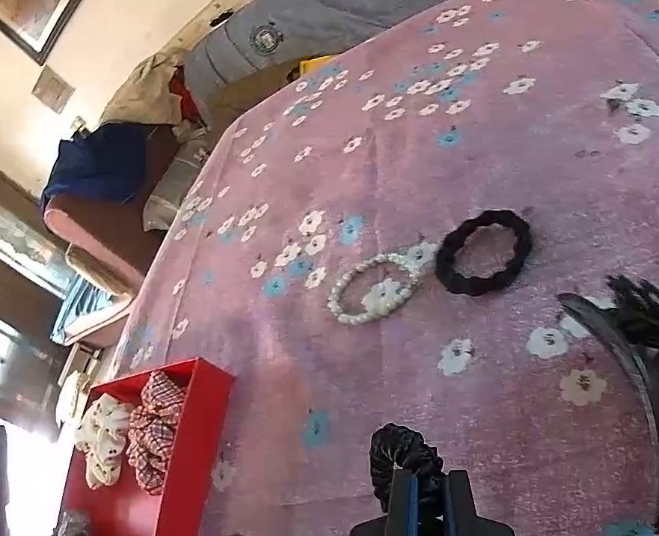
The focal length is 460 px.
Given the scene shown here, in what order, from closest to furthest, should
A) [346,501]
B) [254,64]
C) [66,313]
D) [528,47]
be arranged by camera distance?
[346,501] < [528,47] < [254,64] < [66,313]

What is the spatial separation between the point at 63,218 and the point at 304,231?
5.517 ft

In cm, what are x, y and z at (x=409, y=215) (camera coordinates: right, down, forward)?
(5.4, -3.7, 31.6)

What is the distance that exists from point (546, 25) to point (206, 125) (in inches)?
72.10

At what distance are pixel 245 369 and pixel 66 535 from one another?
0.239 meters

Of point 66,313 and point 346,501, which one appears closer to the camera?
point 346,501

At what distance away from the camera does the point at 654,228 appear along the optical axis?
189 millimetres

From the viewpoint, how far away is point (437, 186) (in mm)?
316

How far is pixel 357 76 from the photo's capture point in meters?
0.559

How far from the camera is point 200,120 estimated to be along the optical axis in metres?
2.063

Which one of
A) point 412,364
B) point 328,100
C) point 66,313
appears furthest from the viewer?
point 66,313

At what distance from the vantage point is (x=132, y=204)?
1864 millimetres

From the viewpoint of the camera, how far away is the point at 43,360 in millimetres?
3157

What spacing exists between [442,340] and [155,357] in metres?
0.339

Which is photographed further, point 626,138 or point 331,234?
point 331,234

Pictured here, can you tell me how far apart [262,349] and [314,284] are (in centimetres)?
6.1

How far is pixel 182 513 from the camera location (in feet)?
0.884

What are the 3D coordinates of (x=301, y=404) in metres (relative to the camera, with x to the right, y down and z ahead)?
(-0.019, 0.084, 0.277)

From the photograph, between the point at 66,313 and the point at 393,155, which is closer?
the point at 393,155

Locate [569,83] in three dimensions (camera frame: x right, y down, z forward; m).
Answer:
(0.171, -0.151, 0.299)

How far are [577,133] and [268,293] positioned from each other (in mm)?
261

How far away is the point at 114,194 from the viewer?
177.8 cm

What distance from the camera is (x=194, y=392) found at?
310mm
